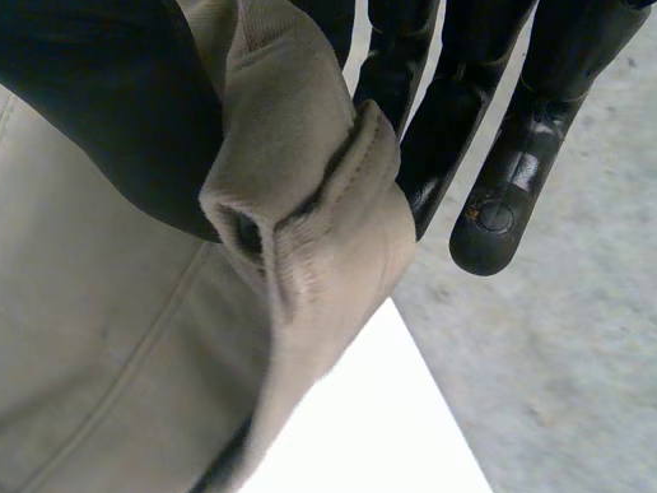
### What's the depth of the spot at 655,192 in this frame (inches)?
About 23.5 in.

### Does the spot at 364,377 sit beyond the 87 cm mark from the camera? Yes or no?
No

